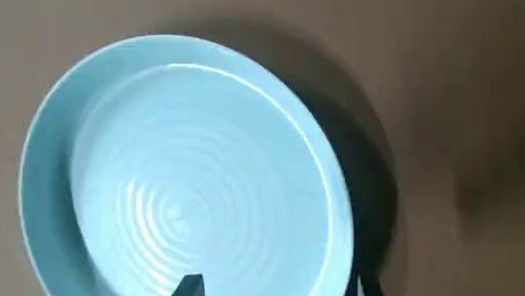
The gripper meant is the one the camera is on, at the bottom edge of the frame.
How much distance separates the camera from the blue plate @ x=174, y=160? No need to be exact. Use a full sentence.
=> Relative to the camera, the blue plate @ x=174, y=160 sits at a depth of 20 cm.
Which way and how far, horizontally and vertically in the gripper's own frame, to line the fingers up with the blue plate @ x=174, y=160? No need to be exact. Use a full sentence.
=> The alignment correction needed for the blue plate @ x=174, y=160 in the end effector's frame is 6 cm to the left and 4 cm up.
